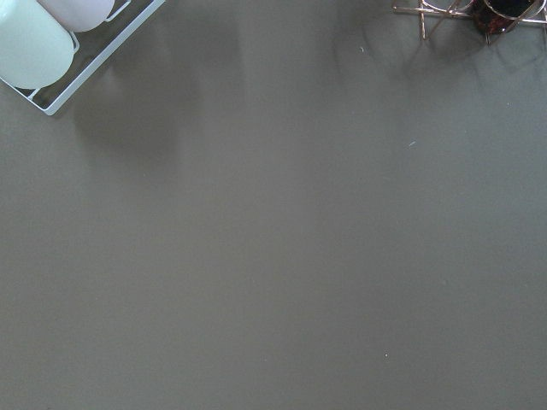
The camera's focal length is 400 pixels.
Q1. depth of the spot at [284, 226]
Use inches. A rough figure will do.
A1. 18 in.

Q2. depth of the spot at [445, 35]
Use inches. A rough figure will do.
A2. 20 in.

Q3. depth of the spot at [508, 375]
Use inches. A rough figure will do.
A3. 17 in.

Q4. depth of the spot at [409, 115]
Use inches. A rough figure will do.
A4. 19 in.

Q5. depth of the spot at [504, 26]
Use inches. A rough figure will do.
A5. 19 in.

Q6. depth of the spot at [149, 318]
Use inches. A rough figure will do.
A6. 16 in.

